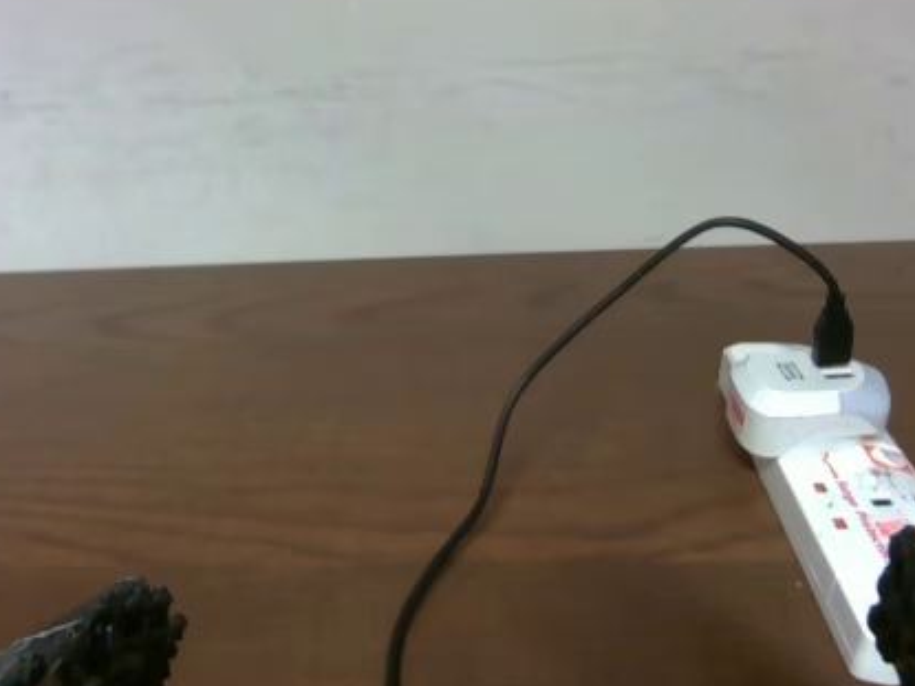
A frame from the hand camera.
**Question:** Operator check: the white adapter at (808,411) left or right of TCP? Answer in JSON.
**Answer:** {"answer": "right"}

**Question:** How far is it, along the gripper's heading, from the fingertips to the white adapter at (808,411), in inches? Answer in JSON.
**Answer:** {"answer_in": 8.4}

